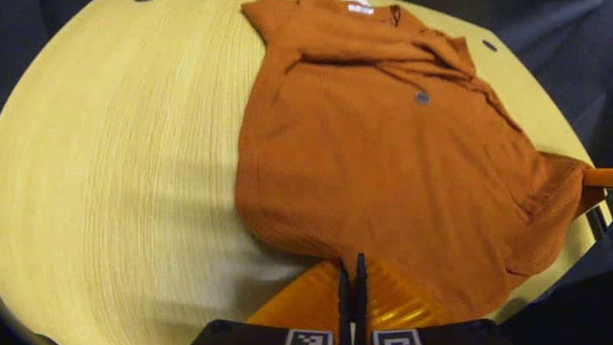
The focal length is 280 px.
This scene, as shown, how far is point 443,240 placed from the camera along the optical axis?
22.1 cm

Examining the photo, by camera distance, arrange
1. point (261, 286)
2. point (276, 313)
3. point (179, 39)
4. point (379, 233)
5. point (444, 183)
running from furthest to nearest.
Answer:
point (179, 39)
point (444, 183)
point (379, 233)
point (261, 286)
point (276, 313)

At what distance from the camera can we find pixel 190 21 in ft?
1.061

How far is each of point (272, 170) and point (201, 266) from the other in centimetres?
10.4

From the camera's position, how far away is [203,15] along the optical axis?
33.7cm

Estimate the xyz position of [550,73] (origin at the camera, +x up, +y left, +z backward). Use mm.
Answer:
(447, -992, -722)

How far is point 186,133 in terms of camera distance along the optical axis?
0.756 ft

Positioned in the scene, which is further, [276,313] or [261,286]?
[261,286]

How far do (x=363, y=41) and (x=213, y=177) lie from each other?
0.932 ft

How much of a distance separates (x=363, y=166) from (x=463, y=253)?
0.444ft

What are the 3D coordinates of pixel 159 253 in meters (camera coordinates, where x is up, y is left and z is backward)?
(-0.069, 0.111, -0.174)

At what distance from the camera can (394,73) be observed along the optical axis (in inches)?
12.92

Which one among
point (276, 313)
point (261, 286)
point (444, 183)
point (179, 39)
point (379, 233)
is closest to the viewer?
point (276, 313)

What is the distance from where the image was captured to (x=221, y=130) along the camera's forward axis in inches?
9.42

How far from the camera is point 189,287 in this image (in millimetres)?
167

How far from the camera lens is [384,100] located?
0.300 meters

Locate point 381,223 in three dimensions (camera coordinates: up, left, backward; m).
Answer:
(-0.050, -0.061, -0.220)

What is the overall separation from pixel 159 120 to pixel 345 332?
244 millimetres

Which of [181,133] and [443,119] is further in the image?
[443,119]

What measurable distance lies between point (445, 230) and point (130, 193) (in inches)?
10.86

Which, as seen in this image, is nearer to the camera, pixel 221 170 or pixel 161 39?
pixel 221 170

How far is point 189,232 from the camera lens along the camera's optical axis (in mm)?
188

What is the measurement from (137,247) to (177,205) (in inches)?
2.04
